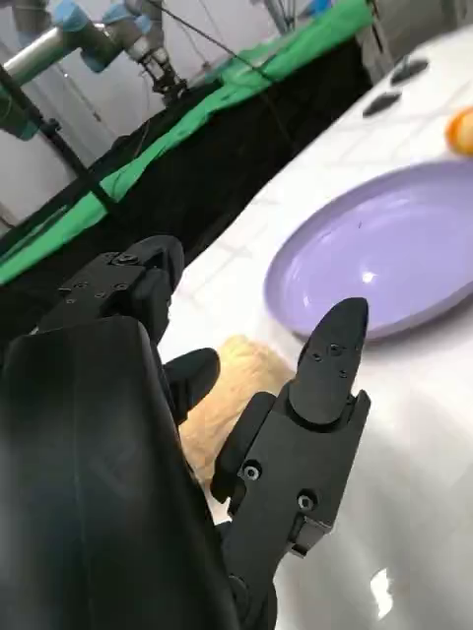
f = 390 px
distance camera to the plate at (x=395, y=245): 317 mm.
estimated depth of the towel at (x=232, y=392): 239 mm.
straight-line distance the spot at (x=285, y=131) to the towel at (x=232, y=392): 821 mm.
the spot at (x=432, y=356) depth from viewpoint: 230 mm.
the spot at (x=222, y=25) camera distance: 1734 mm.
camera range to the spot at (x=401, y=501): 185 mm.
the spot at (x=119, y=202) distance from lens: 839 mm.
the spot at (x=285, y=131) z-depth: 903 mm.
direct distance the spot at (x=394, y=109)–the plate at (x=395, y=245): 316 mm.
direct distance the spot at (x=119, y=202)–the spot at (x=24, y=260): 260 mm.
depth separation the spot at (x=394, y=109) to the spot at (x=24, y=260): 344 mm.
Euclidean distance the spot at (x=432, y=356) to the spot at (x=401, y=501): 87 mm.
